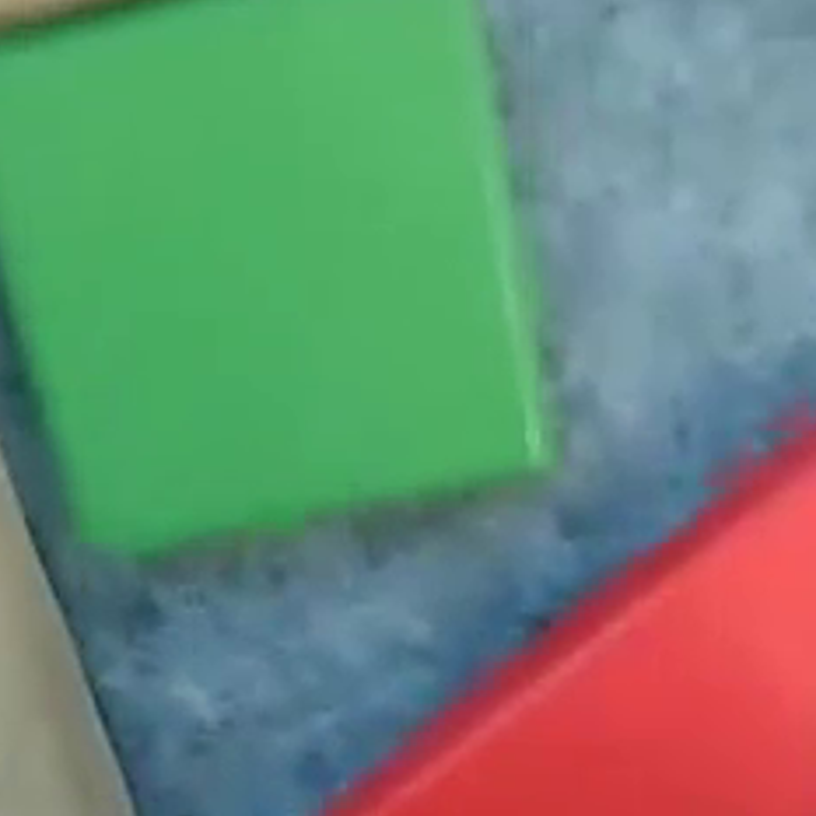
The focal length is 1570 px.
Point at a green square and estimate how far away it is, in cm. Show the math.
Pixel: (239, 176)
Endpoints: (15, 316), (511, 192)
Size in pixels = sqrt((511 - 15)^2 + (316 - 192)^2) = 511 px
Real size: about 3.5 cm
Depth = focal length * real size / size in pixels = 1570 * 3.5 / 511 = 10.8 cm
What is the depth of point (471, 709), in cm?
11.6
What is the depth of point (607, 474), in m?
0.119
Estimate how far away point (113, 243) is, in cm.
10.7
